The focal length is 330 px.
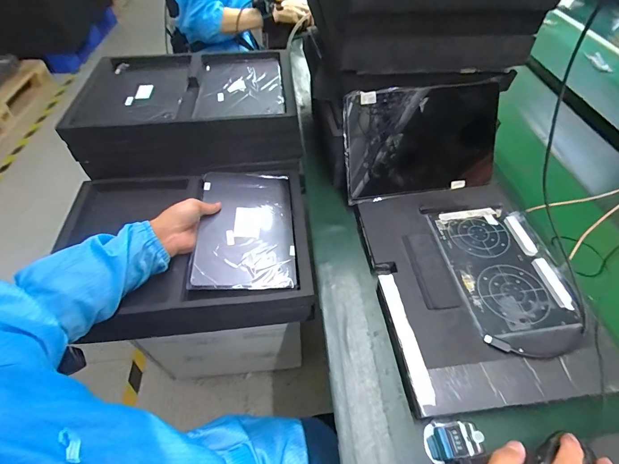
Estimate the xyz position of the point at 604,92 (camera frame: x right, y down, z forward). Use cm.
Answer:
(81.0, -38.4, 90.5)

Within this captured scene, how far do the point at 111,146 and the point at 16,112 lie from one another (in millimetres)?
1155

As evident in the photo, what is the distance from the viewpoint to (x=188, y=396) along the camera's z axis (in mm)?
995

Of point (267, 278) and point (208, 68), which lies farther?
point (208, 68)

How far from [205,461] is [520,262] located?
496 mm

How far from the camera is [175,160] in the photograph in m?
0.597

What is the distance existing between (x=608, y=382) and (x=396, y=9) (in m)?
0.518

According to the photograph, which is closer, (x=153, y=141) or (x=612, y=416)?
(x=612, y=416)

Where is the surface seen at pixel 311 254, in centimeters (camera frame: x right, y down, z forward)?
(0.4, 3.6, 54.1)

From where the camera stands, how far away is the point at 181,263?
0.522m

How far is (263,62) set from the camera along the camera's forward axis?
710 mm

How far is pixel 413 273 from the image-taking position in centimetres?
47.9

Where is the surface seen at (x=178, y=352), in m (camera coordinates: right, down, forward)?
(-0.323, 0.296, 0.812)

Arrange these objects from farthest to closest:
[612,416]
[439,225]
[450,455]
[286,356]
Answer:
[286,356], [439,225], [612,416], [450,455]

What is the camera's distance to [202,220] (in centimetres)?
55.9

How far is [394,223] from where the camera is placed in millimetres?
532

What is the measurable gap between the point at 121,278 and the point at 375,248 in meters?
0.363

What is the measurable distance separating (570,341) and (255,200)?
1.675 feet

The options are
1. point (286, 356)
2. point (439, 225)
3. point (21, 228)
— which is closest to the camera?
point (439, 225)

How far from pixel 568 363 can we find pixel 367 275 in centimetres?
26.5

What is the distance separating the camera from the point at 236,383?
1029 mm

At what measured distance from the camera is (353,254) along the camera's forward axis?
0.517 m

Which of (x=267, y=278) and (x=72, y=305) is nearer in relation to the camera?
(x=72, y=305)
